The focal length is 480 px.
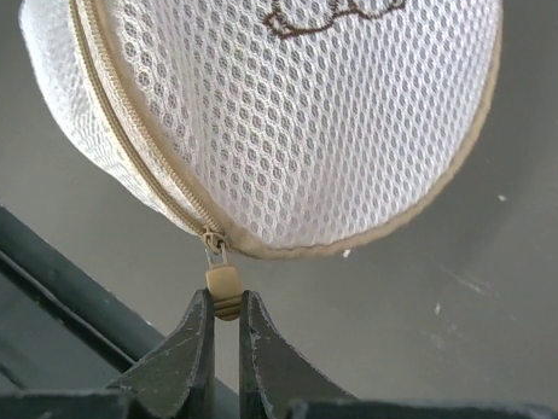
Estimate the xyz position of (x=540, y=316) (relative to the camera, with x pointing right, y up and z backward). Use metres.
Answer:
(0.148, -0.061, -0.274)

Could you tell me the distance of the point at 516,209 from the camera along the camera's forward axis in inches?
10.77

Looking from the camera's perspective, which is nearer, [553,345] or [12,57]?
[553,345]

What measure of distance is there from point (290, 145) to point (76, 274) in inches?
9.33

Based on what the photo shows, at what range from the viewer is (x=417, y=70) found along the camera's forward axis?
0.173 m

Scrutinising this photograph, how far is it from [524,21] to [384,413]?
11.39 inches

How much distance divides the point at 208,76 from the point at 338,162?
5.1 centimetres

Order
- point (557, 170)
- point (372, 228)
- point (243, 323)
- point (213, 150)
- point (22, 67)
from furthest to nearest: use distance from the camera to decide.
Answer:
point (22, 67) → point (557, 170) → point (372, 228) → point (213, 150) → point (243, 323)

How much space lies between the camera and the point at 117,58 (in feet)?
0.395

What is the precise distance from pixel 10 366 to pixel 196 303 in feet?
0.898

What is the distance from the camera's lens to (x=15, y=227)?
325mm

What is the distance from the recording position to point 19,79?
1.025 ft

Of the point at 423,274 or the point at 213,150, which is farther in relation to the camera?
the point at 423,274

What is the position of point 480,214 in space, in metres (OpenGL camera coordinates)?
(0.113, -0.003, -0.276)

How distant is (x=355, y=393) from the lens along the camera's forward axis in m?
0.292

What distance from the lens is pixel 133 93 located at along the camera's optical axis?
0.122m

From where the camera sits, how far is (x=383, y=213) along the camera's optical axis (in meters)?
0.173

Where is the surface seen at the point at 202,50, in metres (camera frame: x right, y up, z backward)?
(-0.022, 0.045, -0.134)

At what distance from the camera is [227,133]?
0.139 meters

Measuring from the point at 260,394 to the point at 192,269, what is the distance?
237 mm

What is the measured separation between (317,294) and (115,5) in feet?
0.692

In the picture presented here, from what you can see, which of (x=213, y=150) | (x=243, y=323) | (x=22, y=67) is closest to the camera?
(x=243, y=323)

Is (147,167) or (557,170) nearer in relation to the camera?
(147,167)
